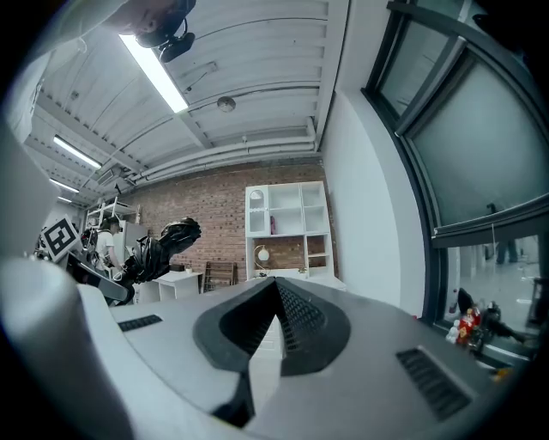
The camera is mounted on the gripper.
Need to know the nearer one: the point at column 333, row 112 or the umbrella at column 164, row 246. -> The umbrella at column 164, row 246.
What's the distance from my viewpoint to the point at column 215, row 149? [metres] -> 1.73 m.
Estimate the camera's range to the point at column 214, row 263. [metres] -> 1.80 m.
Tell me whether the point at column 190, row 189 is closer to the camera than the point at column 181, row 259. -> No.
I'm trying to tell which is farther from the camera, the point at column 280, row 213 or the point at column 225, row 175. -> The point at column 225, row 175.
